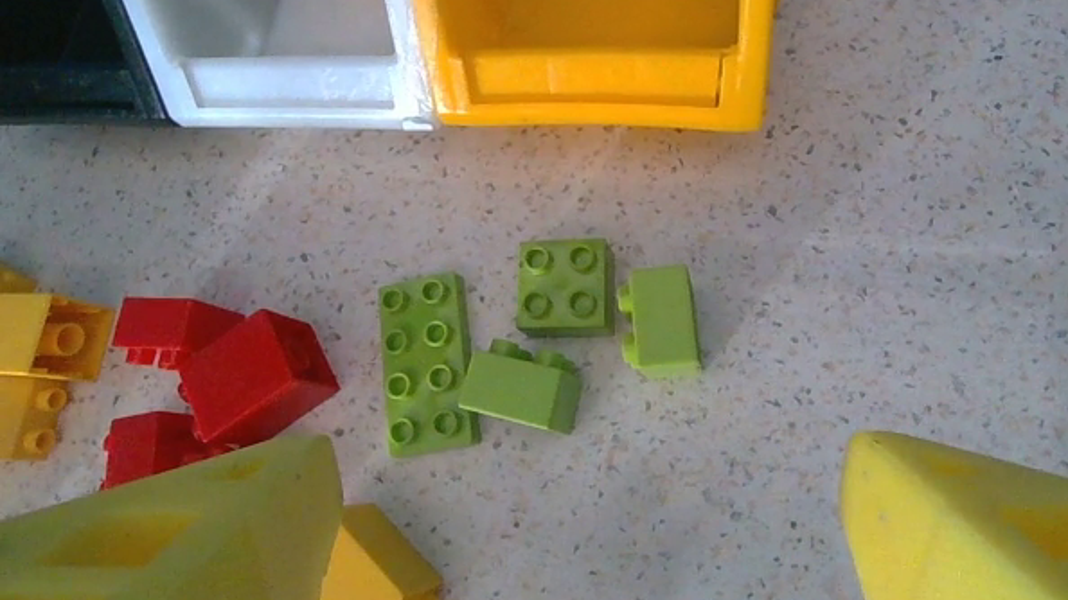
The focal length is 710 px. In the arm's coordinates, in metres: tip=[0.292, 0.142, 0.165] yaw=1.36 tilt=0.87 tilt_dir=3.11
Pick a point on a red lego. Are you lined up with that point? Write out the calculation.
Red lego: pixel (258, 374)
Going straight down, the gripper lands at: (681, 489)
Offset right in the image ≈ -0.143 m
Offset up in the image ≈ 0.038 m
Image right, in the arm's axes = (cos(yaw), sin(yaw)) = (cos(1.36), sin(1.36)) = (0.209, 0.978)
Image up, in the arm's axes = (-sin(yaw), cos(yaw)) = (-0.978, 0.209)
Move = offset right × image right + offset up × image up = -0.143 × (0.209, 0.978) + 0.038 × (-0.978, 0.209) = (-0.067, -0.132) m
New position = tip + move = (0.292, 0.142) + (-0.067, -0.132) = (0.225, 0.010) m
Distance to move = √((-0.067)² + (-0.132)²) = 0.148 m
Lined up (within 0.02 m)? 0.148 ≥ 0.02, so no
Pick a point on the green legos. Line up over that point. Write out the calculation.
Green legos: pixel (561, 286)
Going straight down, the gripper lands at: (681, 489)
Offset right in the image ≈ -0.037 m
Offset up in the image ≈ 0.066 m
Image right, in the arm's axes = (cos(yaw), sin(yaw)) = (cos(1.36), sin(1.36)) = (0.209, 0.978)
Image up, in the arm's axes = (-sin(yaw), cos(yaw)) = (-0.978, 0.209)
Move = offset right × image right + offset up × image up = -0.037 × (0.209, 0.978) + 0.066 × (-0.978, 0.209) = (-0.072, -0.022) m
New position = tip + move = (0.292, 0.142) + (-0.072, -0.022) = (0.220, 0.120) m
Distance to move = √((-0.072)² + (-0.022)²) = 0.075 m
Lined up to begin with (within 0.02 m)? 0.075 ≥ 0.02, so no
